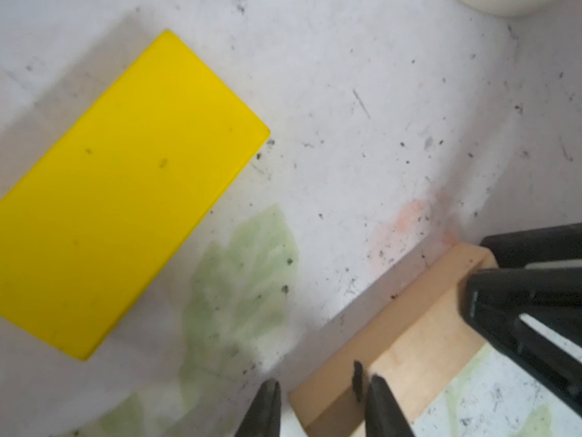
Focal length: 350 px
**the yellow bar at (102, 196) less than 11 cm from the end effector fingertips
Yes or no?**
Yes

